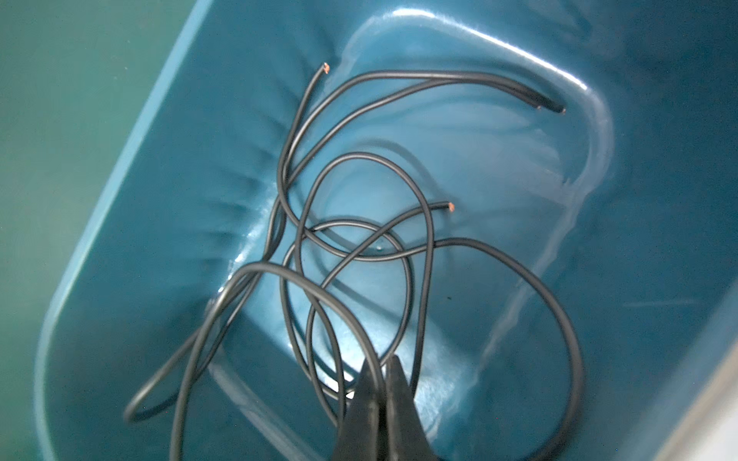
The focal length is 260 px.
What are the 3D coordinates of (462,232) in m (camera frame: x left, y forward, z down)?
(-0.037, 0.118, 0.004)

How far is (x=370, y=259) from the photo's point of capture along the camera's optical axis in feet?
0.411

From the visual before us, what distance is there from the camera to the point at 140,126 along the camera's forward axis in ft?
0.296

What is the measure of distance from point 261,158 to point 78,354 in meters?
0.103

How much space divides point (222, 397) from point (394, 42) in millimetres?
192

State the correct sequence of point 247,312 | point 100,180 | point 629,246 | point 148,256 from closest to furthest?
point 629,246 < point 148,256 < point 247,312 < point 100,180

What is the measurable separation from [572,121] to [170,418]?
216 mm

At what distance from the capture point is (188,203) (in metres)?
0.115

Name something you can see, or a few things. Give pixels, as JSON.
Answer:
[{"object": "black cables", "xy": [359, 255]}]

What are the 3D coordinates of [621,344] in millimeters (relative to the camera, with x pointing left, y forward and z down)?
(-59, 64, 28)

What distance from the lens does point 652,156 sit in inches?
3.29

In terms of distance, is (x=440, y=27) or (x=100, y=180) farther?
(x=100, y=180)

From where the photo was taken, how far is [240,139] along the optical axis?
121mm

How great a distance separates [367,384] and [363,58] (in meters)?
0.135

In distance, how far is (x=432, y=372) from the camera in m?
0.118

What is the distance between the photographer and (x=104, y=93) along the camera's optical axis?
181 millimetres

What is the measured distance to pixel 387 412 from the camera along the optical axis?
69 millimetres
